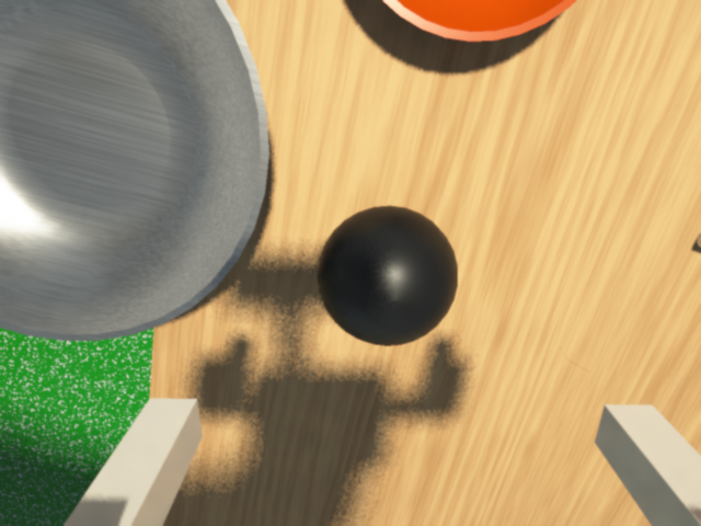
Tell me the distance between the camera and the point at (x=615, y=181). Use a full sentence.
The z-distance from the camera to the point at (x=615, y=181) is 20.3 cm.
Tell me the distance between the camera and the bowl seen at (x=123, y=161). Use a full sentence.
The z-distance from the camera to the bowl seen at (x=123, y=161) is 19.4 cm.
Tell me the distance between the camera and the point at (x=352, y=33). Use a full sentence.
The z-distance from the camera to the point at (x=352, y=33) is 18.2 cm.
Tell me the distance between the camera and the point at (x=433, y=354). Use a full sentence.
The z-distance from the camera to the point at (x=433, y=354) is 23.3 cm.
